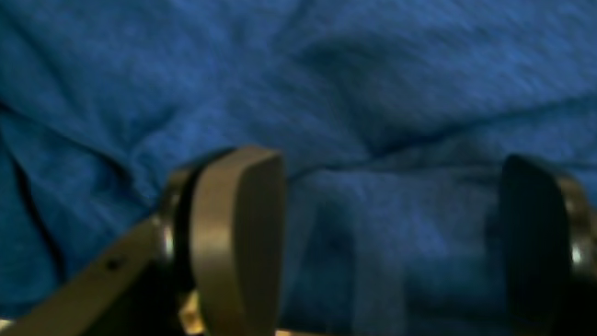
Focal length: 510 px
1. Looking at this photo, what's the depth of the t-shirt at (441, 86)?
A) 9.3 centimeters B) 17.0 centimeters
B
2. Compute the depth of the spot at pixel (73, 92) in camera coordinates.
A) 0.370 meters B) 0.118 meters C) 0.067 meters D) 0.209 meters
D
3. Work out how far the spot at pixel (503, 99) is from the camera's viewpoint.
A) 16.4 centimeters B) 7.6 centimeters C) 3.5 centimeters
A
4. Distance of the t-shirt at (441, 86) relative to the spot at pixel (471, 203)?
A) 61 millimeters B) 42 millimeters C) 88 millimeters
B
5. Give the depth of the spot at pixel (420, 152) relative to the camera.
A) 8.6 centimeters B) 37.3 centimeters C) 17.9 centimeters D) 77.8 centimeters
C
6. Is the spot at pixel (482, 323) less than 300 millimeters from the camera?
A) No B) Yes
B
